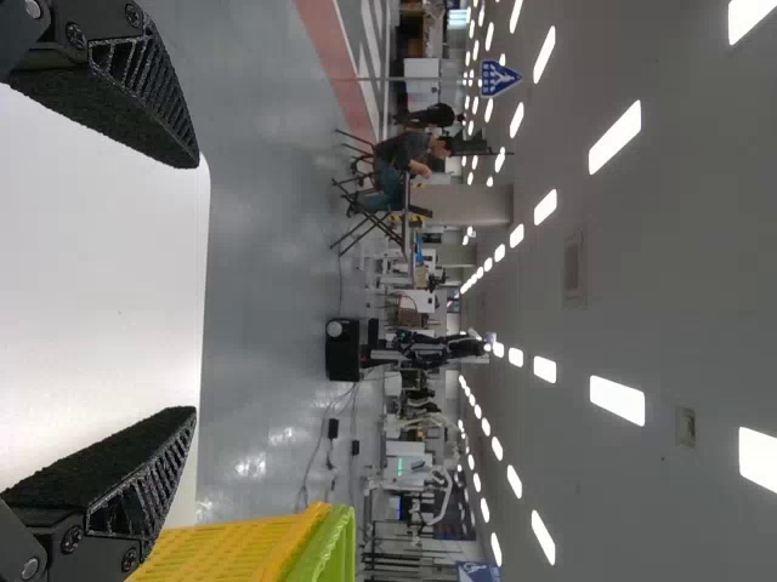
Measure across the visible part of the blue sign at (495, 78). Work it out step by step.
Physical size ≈ 45.9 cm
Opposite edges: (481, 78), (521, 78)
Apparent size = 521 - 481 = 40 px
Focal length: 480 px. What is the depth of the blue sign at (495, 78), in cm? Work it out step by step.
Distance from the camera = focal length × physical size / apparent size = 480 × 45.9 / 40 = 550.8 cm
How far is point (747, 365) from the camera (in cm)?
259.5
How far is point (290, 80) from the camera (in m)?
3.372
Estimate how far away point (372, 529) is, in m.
7.634
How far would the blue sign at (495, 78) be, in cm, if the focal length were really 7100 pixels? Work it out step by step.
Distance from the camera = focal length × physical size / apparent size = 7100 × 45.9 / 40 = 8147.2 cm
